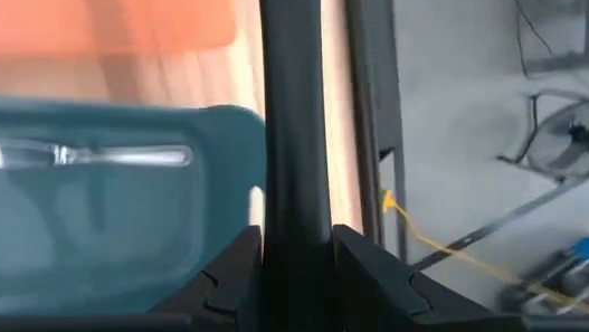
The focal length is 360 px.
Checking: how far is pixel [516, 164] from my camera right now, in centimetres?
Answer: roughly 238.1 cm
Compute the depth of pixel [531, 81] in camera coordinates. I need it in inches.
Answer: roughly 97.0 in
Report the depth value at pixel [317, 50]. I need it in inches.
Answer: roughly 3.6 in
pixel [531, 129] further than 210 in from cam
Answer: no
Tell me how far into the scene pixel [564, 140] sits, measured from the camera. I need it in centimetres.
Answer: roughly 222.5 cm
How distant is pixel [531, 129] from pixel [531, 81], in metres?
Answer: roughly 0.312 m
